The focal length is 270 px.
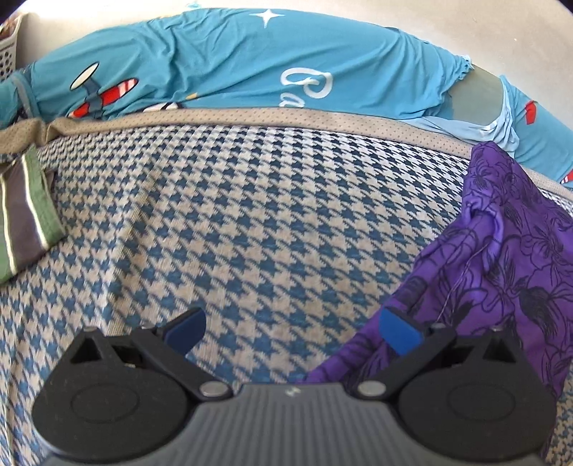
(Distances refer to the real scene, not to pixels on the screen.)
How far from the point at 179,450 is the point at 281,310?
154mm

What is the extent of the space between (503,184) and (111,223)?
423 mm

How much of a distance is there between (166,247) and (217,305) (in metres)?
0.07

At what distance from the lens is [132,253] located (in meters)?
0.20

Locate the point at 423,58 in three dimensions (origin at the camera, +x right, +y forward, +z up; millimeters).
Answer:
(211, 310, 301)

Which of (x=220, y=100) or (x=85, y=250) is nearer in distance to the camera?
(x=85, y=250)

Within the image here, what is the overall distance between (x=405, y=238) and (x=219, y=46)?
365 mm

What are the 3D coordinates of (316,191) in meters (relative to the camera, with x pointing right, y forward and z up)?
(0.024, 0.269, 0.055)

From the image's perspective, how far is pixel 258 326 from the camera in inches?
7.07

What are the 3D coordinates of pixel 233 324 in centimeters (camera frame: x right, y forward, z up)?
(-4.1, 17.8, -5.5)

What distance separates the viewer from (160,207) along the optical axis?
0.24 meters

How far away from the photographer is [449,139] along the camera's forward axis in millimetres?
361

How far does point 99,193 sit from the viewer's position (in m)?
0.24

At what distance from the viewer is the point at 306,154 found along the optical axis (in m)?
0.31

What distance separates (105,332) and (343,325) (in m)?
0.17

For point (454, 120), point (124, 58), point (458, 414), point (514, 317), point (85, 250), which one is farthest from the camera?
point (454, 120)

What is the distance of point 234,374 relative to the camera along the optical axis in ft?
0.51

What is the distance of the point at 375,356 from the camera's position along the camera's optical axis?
15.4 centimetres

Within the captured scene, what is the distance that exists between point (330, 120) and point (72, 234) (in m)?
0.36

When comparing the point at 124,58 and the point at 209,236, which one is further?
the point at 124,58

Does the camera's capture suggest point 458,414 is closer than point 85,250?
Yes

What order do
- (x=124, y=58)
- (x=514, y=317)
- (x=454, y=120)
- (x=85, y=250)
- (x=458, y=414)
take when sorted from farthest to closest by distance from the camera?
(x=454, y=120) > (x=124, y=58) > (x=85, y=250) > (x=514, y=317) > (x=458, y=414)

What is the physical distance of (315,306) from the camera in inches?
7.63
